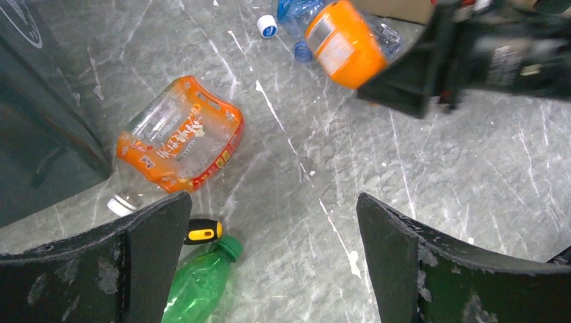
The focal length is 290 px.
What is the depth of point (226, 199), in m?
0.39
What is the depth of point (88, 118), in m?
0.39
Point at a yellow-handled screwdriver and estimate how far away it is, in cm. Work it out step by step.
Location: (205, 228)
Edge pixels: (203, 219), (203, 243)
Apparent size = 243 - 219 = 24 px
Actual size ≈ 2.8 cm
Distance from the camera = focal length * actual size / apparent size = 290 * 2.8 / 24 = 33.8 cm
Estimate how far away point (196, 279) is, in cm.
30.9
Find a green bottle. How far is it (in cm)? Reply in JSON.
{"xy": [198, 280], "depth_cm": 31.0}
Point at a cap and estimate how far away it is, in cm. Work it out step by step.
Location: (266, 23)
Edge pixels: (262, 16), (272, 36)
Apparent size = sqrt((272 - 262)^2 + (36 - 16)^2) = 22 px
Actual size ≈ 3.5 cm
Distance from the camera = focal length * actual size / apparent size = 290 * 3.5 / 22 = 46.1 cm
